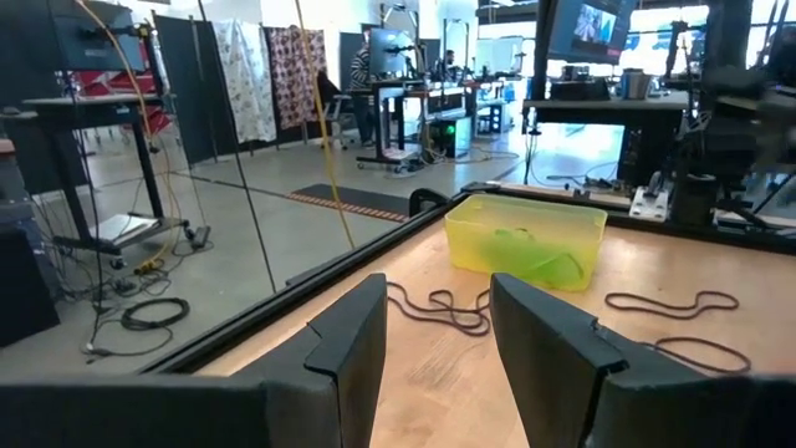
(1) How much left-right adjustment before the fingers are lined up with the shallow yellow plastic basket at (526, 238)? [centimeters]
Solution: right: 13cm
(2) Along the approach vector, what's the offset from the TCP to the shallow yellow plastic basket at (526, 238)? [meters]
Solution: approx. 0.34m
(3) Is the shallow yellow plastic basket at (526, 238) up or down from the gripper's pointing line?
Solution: down
